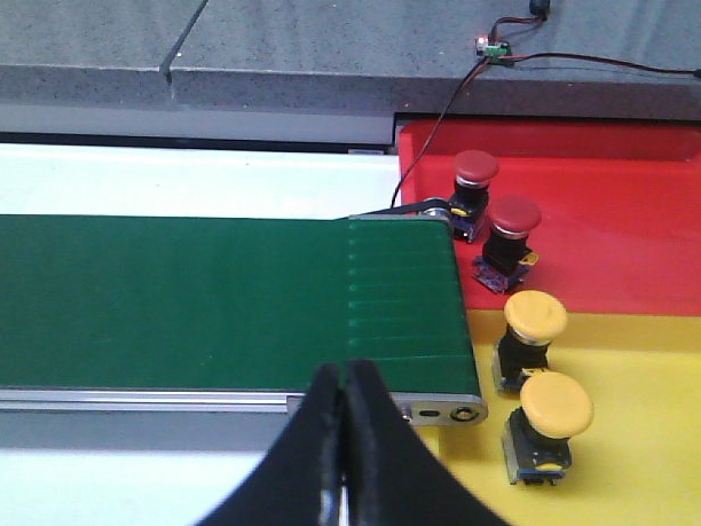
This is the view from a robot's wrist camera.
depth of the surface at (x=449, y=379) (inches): 13
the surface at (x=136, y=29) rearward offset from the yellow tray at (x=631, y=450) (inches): 9
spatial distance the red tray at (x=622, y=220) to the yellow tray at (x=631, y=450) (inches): 9
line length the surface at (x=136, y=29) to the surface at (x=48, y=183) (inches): 7
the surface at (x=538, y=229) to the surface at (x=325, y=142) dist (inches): 9
